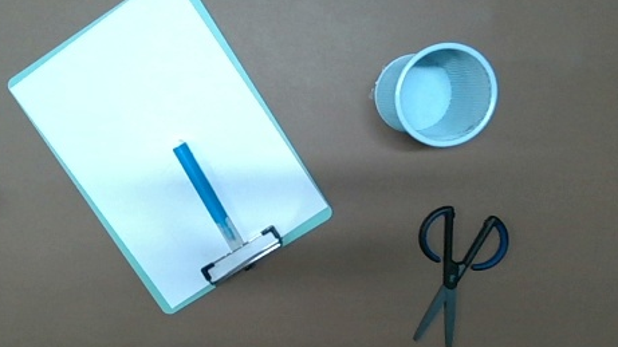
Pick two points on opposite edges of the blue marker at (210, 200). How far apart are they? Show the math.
Physical size ≈ 12.8 cm
Edges: (178, 145), (238, 247)
Apparent size = sqrt((238 - 178)^2 + (247 - 145)^2) = 118 px
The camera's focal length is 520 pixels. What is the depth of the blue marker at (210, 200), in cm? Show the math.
Depth = focal length * physical size / apparent size = 520 * 12.8 / 118 = 56.4 cm
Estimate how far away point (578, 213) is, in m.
0.57
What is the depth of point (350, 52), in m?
0.54
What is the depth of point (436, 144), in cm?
46.0
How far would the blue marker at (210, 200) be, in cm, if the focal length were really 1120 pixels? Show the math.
Depth = focal length * physical size / apparent size = 1120 * 12.8 / 118 = 121.5 cm
